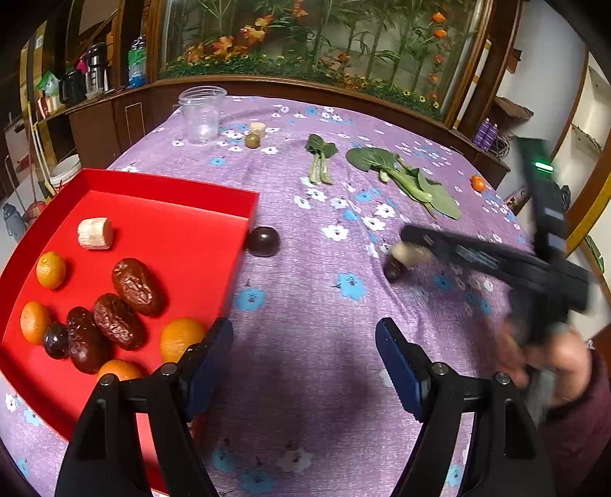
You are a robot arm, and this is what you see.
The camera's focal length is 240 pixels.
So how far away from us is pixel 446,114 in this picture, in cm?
108.6cm
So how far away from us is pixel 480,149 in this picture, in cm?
108.6cm
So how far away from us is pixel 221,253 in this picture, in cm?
19.1cm
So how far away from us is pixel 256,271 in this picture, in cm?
19.0cm
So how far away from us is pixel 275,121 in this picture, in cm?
41.7cm
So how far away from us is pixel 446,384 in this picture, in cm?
6.0cm
